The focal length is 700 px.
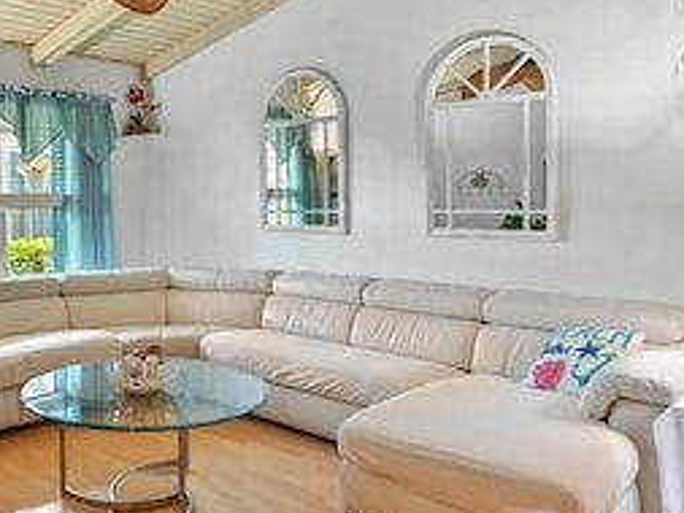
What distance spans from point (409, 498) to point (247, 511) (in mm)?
675

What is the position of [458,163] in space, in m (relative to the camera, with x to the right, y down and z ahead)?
(0.59, -0.54, 4.18)

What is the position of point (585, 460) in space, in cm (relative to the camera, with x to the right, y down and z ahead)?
(72, 63, 254)

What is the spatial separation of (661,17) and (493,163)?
1.01 meters

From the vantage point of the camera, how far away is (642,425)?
9.32 feet

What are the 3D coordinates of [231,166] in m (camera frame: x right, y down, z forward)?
(-0.85, -0.68, 5.07)

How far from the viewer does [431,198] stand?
4.27 metres

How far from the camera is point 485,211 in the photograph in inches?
163

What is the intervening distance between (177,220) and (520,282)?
2.63 meters

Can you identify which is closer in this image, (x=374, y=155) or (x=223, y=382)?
(x=223, y=382)

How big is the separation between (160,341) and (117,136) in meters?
1.91

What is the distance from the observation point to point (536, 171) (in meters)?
3.97

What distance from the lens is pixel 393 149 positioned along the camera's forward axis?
434cm

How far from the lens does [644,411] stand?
2845 mm

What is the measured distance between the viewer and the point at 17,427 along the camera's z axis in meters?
3.57

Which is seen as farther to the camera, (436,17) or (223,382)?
(436,17)

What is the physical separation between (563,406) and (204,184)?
10.1ft

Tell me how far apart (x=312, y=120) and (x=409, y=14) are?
0.90 metres

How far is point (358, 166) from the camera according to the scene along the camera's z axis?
448 centimetres

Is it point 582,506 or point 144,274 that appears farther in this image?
point 144,274

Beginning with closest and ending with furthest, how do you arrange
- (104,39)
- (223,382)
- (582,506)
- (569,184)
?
(582,506) < (223,382) < (569,184) < (104,39)

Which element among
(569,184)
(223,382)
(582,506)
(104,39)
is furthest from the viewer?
(104,39)

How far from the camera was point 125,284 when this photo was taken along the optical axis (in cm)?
473
